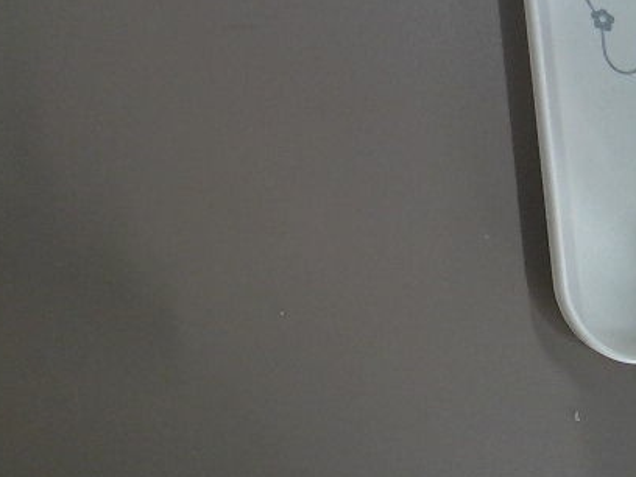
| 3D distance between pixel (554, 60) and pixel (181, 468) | 22 cm |
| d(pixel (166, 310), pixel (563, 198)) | 17 cm |
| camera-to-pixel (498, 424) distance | 29 cm |
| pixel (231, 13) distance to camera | 28 cm |
